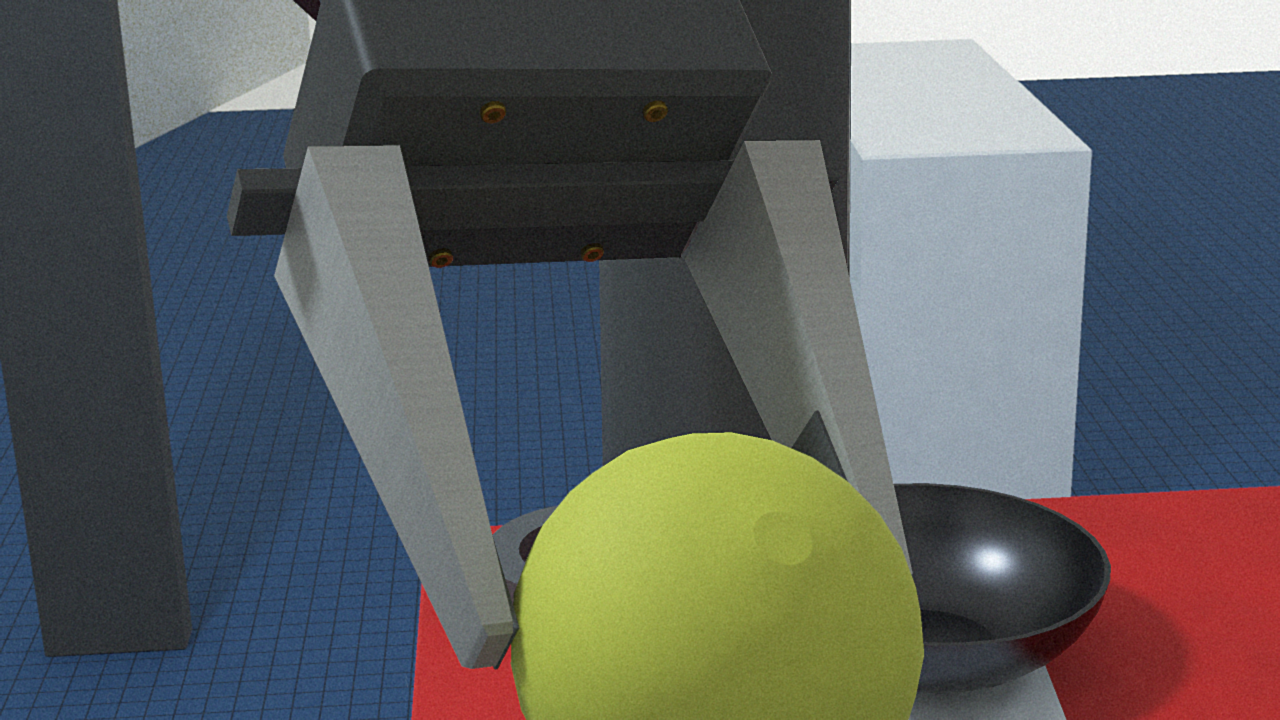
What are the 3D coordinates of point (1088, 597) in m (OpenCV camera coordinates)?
(0.228, 0.121, 1.010)

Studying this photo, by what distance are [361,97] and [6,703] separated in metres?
2.361

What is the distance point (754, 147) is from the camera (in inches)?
15.71

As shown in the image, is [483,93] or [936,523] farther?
[936,523]

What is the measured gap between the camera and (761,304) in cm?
39.6

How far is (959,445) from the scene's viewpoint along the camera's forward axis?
2.754 meters

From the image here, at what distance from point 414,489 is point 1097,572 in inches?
28.59

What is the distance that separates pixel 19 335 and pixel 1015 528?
172.6 centimetres

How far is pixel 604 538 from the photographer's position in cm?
31.9

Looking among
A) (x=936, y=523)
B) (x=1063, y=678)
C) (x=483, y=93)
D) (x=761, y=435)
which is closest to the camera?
(x=483, y=93)

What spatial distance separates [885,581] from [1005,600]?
757 mm

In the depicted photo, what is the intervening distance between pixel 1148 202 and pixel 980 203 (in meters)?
1.972

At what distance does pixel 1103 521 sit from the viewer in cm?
117.0

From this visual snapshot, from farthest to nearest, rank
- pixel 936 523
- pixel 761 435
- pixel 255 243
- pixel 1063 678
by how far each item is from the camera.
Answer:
pixel 255 243
pixel 936 523
pixel 1063 678
pixel 761 435

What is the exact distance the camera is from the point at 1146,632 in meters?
1.046

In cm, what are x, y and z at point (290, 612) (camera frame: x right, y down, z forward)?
(-48.6, 35.1, 276.0)

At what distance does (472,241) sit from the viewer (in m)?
0.410

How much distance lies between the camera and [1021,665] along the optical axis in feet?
3.111

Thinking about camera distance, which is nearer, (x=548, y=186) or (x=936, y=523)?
(x=548, y=186)

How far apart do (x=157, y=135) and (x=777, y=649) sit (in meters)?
5.115

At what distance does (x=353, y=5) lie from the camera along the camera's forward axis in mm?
373

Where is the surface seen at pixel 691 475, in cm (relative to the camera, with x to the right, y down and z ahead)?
(0.8, 1.9, 32.4)
